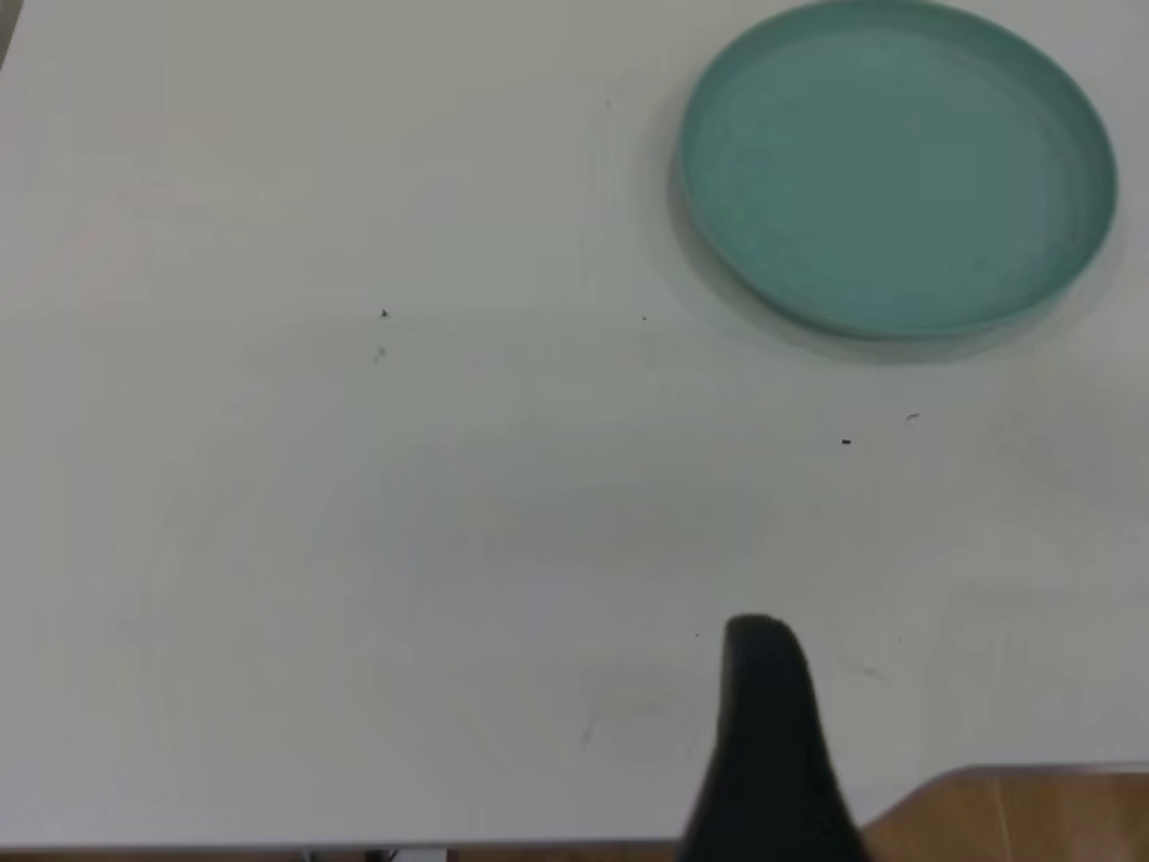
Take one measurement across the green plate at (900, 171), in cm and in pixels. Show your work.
True span ≈ 19.6 cm
Edge pixels: (681, 168), (1115, 168)
Apparent span = 1115 - 681 = 434 px
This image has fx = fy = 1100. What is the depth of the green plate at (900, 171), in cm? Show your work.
Depth = focal length × true span / apparent span = 1100 × 19.6 / 434 = 49.7 cm
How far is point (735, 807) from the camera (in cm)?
9.1
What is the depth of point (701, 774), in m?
0.10
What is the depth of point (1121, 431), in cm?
46.4
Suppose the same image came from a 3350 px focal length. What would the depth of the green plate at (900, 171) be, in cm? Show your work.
Depth = focal length × true span / apparent span = 3350 × 19.6 / 434 = 151.3 cm
